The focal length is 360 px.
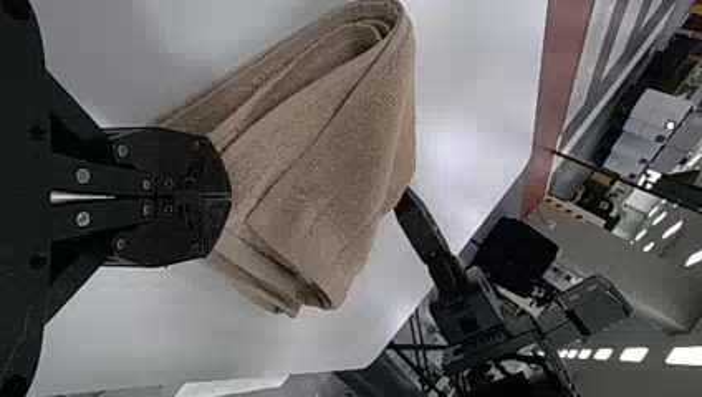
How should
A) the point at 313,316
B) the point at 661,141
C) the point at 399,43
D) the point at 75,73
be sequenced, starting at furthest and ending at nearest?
1. the point at 661,141
2. the point at 313,316
3. the point at 399,43
4. the point at 75,73

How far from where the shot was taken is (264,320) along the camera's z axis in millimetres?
371

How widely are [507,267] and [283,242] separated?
413.0 cm

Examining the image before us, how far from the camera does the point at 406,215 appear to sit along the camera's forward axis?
1.183 feet

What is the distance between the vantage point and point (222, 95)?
20.3 centimetres

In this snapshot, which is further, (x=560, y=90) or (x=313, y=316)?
(x=560, y=90)

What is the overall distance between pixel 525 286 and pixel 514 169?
12.079ft

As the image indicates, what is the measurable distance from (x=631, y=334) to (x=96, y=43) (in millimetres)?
6266

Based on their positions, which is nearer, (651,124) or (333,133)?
(333,133)

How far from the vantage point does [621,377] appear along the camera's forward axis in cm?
430.4

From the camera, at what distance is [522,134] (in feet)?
2.243

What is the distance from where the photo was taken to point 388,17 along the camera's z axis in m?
0.242

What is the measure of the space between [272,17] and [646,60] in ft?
25.298

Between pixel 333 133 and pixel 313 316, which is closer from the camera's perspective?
pixel 333 133

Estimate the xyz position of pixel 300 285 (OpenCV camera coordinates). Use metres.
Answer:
(-0.042, 0.073, 0.294)

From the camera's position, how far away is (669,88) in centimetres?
599.1

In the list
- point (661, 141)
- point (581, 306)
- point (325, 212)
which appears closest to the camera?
point (325, 212)

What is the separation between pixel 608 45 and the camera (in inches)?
147.31

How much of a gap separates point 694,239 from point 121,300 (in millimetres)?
7090

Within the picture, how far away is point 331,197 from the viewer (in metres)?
0.267

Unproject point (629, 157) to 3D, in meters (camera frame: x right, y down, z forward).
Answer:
(4.970, -0.697, 6.328)

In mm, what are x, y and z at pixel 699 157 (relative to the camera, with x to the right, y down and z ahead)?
(5648, -634, 5765)

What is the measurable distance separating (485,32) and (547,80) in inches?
124.96
